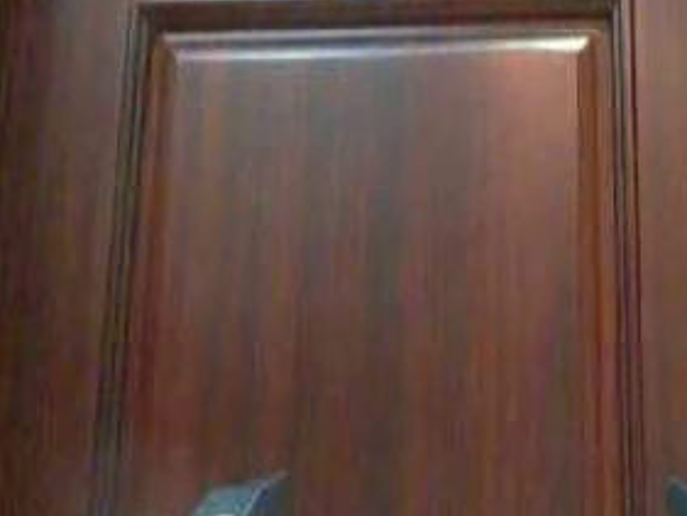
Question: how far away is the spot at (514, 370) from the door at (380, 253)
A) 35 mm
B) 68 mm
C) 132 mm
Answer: C)

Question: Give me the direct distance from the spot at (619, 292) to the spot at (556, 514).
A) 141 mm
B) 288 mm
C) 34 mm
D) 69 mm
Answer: A)

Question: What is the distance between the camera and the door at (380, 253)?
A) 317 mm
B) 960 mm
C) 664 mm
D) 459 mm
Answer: C)

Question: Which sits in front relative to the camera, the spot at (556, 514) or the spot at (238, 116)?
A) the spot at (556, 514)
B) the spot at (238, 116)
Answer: A)

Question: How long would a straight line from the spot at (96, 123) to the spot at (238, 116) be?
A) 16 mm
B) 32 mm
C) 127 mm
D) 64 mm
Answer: C)

